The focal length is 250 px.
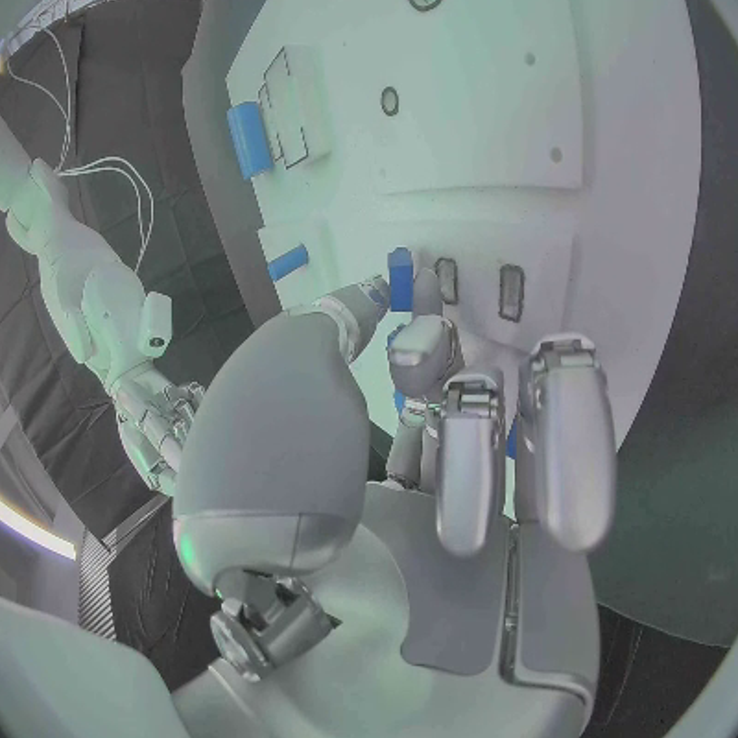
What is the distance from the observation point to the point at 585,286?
0.08 metres

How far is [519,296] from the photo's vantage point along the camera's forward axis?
0.336 feet

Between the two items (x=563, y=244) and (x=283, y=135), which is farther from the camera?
(x=283, y=135)

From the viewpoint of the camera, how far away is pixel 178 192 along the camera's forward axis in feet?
2.30

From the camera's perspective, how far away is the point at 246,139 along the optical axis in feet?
0.59

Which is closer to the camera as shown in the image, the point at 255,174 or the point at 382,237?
the point at 382,237

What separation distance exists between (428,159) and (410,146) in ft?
0.04

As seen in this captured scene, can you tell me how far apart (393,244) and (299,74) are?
0.12 meters

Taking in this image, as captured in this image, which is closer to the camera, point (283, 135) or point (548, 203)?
point (548, 203)

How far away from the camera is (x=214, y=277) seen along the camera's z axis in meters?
0.96

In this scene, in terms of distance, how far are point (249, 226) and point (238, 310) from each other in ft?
2.96

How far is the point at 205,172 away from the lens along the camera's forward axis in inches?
15.75

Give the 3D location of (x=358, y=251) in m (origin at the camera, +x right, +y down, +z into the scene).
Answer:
(-0.008, -0.072, 0.182)

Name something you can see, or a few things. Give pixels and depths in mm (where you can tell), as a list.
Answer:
- small blue peg [401,281]
- board [484,83]: 66 mm

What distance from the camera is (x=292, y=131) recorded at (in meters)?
0.14

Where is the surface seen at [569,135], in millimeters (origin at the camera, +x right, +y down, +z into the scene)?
(72, -66, 55)

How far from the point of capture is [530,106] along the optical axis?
5.9 centimetres
